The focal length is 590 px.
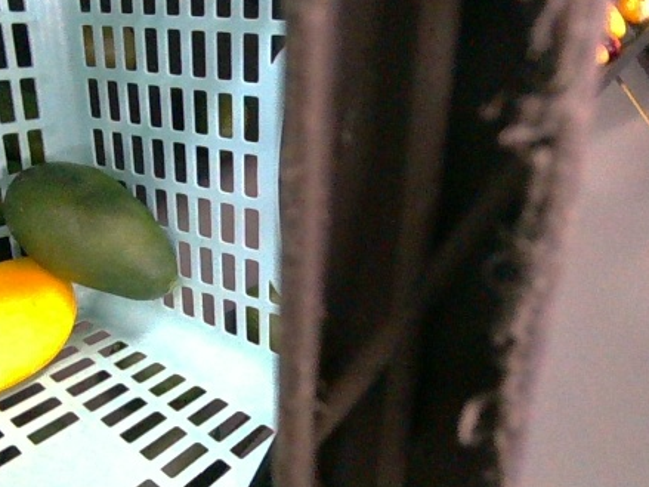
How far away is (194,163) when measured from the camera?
288 mm

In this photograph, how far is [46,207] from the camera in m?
0.280

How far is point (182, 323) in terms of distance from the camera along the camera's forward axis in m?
0.326

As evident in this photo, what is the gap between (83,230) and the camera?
279 mm

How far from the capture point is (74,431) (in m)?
0.263

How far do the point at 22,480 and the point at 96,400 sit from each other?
0.050 meters

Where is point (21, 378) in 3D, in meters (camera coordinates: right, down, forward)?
(-0.145, 0.065, 0.277)

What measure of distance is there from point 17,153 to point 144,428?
157 mm

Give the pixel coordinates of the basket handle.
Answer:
[427,255]

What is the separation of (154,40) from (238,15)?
0.168ft

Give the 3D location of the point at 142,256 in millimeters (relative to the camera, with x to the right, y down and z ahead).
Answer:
(-90, 7, 289)

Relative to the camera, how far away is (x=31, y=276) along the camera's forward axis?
0.286 m

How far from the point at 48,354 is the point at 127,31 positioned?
0.162 metres

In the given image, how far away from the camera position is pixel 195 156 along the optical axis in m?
0.286

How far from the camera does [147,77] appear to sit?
285mm
